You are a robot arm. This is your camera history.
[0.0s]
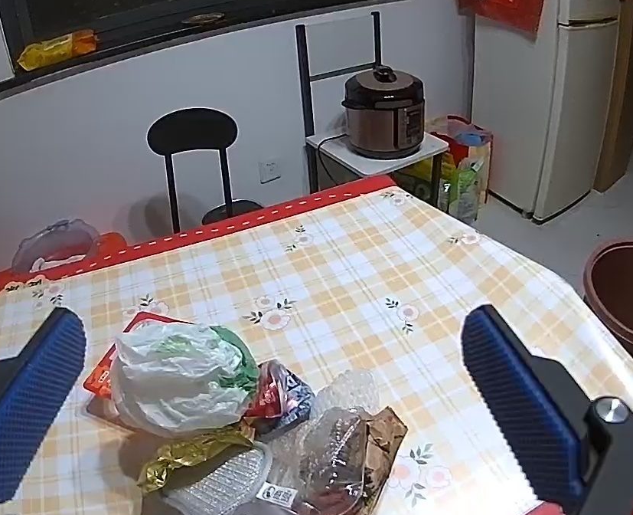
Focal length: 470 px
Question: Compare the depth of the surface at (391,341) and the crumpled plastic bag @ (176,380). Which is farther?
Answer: The surface at (391,341)

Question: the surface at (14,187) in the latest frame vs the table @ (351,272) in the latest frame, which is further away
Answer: The surface at (14,187) in the latest frame

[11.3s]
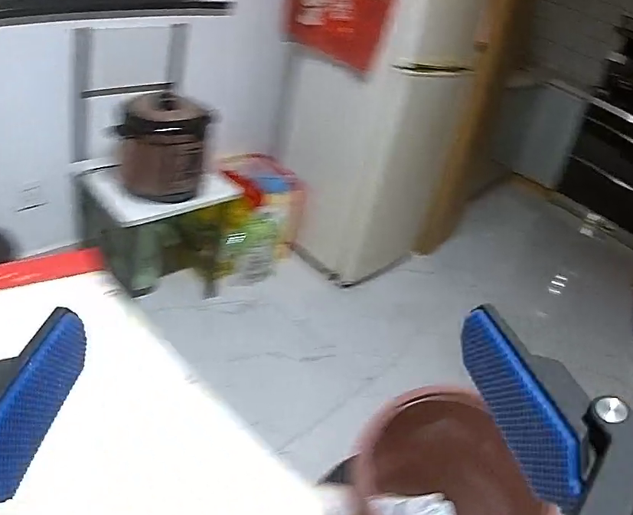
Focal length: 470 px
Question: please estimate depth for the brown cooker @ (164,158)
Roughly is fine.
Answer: About 1.2 m

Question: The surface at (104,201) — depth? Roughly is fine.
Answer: About 1.2 m

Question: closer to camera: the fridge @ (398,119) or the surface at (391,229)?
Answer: The fridge @ (398,119)

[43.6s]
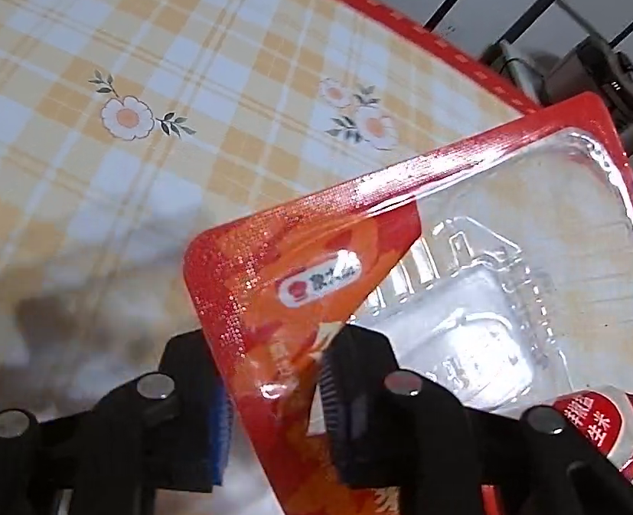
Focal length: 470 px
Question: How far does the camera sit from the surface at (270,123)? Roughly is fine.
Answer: About 0.3 m

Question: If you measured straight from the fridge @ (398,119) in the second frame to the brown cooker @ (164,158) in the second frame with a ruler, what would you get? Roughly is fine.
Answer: About 0.7 m

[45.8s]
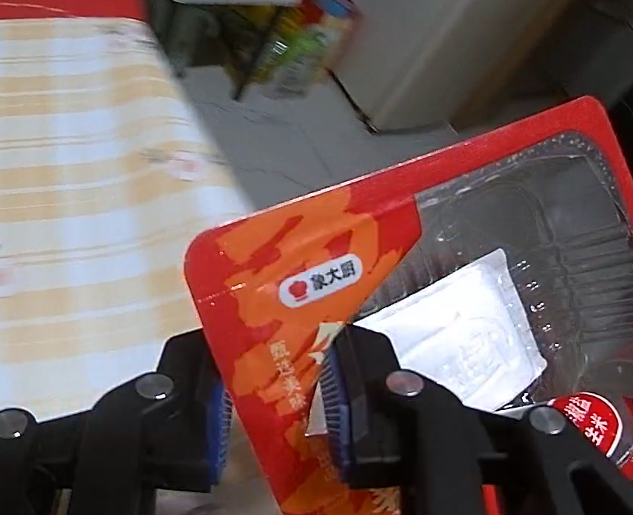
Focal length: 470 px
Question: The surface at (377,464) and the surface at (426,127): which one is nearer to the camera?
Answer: The surface at (377,464)

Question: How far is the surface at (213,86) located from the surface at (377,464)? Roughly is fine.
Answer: About 1.6 m

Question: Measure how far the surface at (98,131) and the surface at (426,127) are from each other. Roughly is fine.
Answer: About 1.7 m

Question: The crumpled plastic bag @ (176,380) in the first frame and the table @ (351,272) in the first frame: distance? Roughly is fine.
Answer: About 0.4 m

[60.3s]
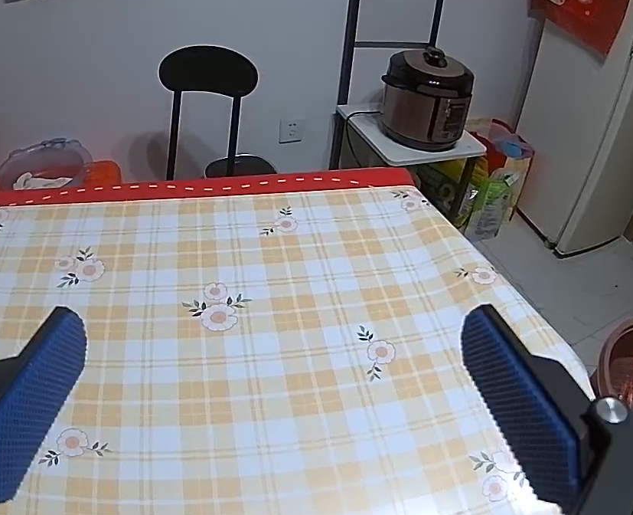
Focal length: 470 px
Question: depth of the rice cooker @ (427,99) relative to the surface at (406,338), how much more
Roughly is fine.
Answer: About 0.8 m

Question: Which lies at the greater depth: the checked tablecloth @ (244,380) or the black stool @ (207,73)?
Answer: The black stool

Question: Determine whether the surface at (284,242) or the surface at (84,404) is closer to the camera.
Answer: The surface at (84,404)

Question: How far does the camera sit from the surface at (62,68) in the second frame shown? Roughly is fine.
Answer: About 1.1 m

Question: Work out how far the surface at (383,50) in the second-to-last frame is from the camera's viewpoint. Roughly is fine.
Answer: About 1.5 m

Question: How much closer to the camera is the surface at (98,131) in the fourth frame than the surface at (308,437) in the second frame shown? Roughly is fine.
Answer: 0.9 m

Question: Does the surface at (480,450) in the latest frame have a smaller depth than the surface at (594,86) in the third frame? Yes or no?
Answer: Yes

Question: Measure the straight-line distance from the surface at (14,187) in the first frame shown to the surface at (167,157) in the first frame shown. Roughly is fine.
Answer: About 0.6 m

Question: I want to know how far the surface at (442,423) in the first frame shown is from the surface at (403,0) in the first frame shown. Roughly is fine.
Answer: About 1.7 m

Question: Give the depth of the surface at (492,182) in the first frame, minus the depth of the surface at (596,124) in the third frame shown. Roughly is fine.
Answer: 2.0 m

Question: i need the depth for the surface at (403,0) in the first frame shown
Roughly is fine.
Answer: About 1.7 m

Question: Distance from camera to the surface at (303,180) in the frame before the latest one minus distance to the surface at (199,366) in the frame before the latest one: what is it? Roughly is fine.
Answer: About 1.4 m

